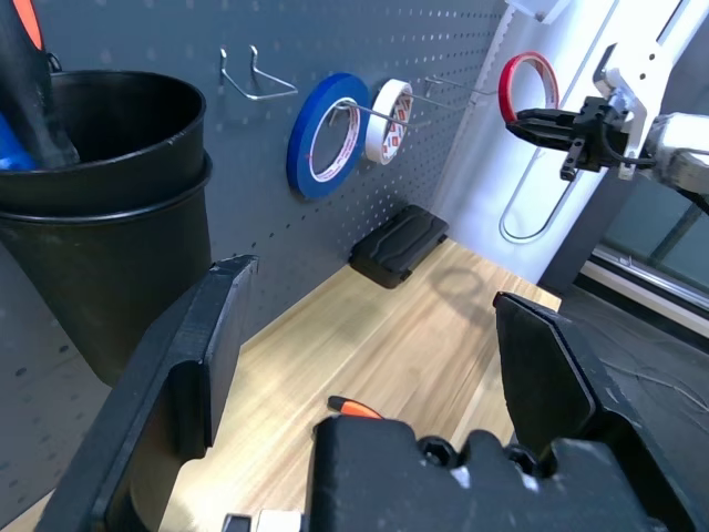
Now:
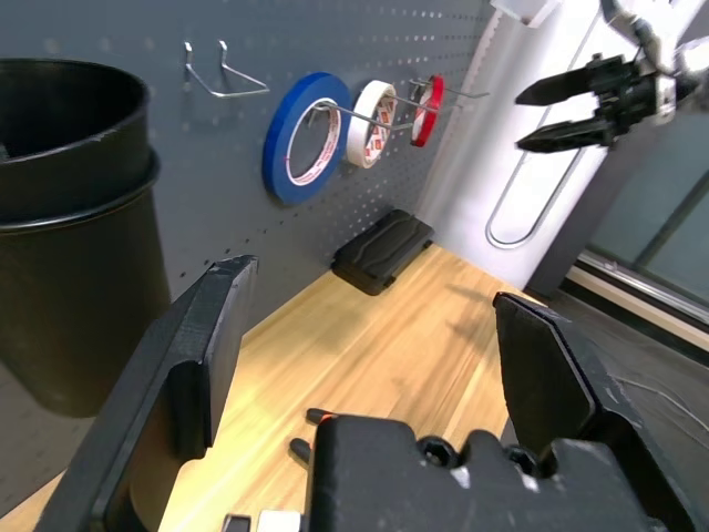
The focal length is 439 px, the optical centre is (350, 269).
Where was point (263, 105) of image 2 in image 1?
[288, 105]
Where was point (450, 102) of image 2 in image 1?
[464, 99]
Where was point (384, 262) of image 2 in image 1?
[400, 256]
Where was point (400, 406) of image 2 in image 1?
[417, 395]
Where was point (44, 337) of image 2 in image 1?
[112, 318]
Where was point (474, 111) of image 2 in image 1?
[487, 107]
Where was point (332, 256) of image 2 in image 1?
[350, 250]
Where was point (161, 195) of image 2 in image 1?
hidden
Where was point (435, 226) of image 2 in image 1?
[450, 221]
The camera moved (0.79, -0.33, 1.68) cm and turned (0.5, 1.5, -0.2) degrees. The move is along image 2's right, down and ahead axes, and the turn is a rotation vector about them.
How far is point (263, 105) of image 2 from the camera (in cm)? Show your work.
Match in image 1: (288, 105)
Lens distortion: small
Without the rotation = (288, 105) rotated by (-0.5, -1.5, 0.2) degrees = (277, 108)
Shift in x = 277 - 263 = 14 px
Pixels from centre = 277 - 350 = -73 px
Depth = (focal length × move right - pixels from centre × move ahead) / shift = (439 × 0.79 - (-73) × 1.68) / 14 = (346.81 - (-122.64)) / 14 = 469.45 / 14 = 33.5 cm
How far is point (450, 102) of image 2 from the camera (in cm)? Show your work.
Match in image 1: (464, 99)
Lens distortion: small
Without the rotation = (464, 99) rotated by (-0.5, -1.5, 0.2) degrees = (452, 105)
Shift in y = 105 - 102 = 3 px, too small to triangulate
Depth by eye ≈ 72.3 cm
